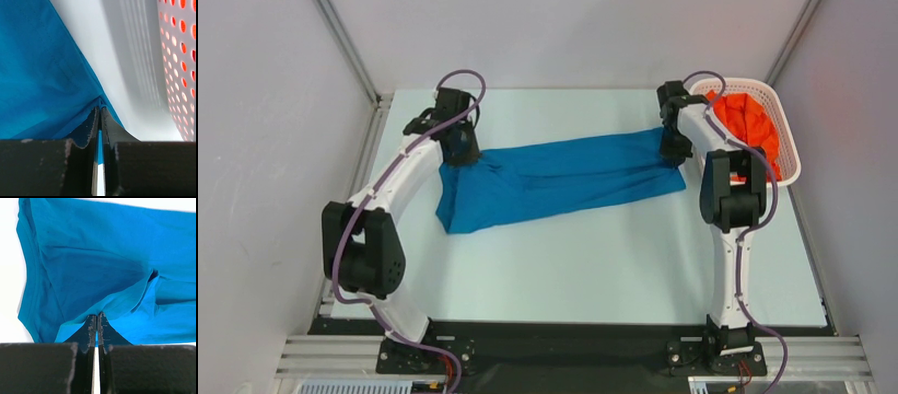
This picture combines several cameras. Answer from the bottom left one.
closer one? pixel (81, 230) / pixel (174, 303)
Pixel (81, 230)
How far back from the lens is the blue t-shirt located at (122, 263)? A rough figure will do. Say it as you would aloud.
Two hundred sixty-two millimetres
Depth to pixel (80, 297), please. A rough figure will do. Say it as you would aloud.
Two hundred sixty-eight millimetres
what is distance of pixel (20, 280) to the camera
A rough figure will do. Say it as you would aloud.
Two hundred fifty-five millimetres
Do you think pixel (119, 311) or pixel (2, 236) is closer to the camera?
Pixel (119, 311)
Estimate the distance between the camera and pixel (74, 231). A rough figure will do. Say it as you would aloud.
Two hundred forty-two millimetres
